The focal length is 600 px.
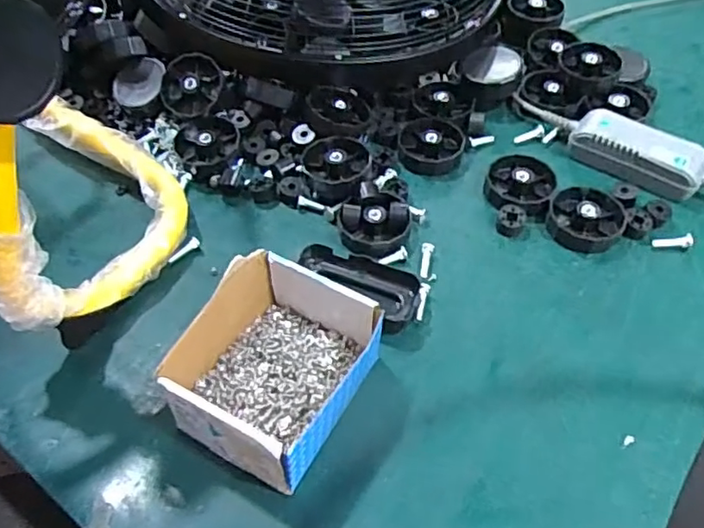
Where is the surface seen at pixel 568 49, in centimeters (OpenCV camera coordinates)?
(24.4, -24.2, 69.3)

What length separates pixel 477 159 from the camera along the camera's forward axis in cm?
62.6

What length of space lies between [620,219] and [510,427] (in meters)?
0.24

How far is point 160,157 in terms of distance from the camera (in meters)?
0.61

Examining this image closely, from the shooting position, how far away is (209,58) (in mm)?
609

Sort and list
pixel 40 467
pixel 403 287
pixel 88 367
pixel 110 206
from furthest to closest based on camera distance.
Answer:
pixel 110 206, pixel 403 287, pixel 88 367, pixel 40 467

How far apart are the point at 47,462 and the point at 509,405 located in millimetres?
340

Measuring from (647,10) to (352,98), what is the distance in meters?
0.43

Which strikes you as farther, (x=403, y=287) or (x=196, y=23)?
(x=196, y=23)

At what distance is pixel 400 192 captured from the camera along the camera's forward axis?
1.921ft

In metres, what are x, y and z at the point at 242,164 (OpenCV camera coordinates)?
(-0.111, -0.101, 0.606)

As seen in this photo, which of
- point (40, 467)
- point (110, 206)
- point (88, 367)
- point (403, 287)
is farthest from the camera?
point (110, 206)

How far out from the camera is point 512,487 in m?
0.42

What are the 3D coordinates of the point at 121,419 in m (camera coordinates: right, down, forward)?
(-0.170, 0.115, 0.438)

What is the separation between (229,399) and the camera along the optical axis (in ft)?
1.43

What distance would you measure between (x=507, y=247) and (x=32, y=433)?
421mm

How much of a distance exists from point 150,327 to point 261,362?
11.0 centimetres

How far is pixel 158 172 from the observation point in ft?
1.80

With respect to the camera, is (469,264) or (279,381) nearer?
(279,381)

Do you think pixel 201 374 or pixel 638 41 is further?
pixel 638 41

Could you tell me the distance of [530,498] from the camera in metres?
0.42

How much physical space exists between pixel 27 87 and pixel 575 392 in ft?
1.40

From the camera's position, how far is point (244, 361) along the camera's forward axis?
45.8 cm
